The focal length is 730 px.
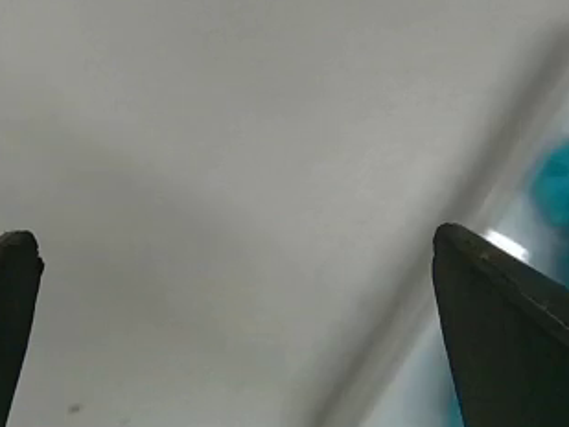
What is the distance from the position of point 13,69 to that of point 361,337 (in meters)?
0.214

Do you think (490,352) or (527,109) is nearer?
(490,352)

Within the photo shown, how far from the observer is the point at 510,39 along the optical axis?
34.5cm

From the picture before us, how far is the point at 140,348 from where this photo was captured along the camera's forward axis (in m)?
0.352

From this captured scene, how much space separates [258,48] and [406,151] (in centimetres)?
8.7

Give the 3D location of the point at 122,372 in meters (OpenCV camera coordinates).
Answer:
(-0.078, 0.076, 0.353)

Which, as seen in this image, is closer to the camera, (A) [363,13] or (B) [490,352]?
(B) [490,352]

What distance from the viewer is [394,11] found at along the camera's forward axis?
0.347 meters

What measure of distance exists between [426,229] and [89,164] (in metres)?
0.165

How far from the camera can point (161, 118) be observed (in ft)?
1.151

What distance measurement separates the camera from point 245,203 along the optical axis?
350 mm

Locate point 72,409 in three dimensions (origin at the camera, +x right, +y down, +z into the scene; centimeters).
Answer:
(-10.2, 9.4, 35.4)

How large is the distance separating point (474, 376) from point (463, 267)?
0.060 feet

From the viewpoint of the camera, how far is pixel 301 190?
0.349 metres

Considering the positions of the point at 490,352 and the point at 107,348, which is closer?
the point at 490,352

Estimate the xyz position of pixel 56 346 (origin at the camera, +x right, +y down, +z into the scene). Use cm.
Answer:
(-11.0, 6.4, 35.4)

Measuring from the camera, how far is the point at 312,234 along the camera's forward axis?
1.146ft

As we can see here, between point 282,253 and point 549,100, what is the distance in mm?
145

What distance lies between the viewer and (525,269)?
11.8 cm

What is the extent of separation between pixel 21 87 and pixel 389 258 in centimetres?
19.8

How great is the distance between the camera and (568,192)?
12.53 inches
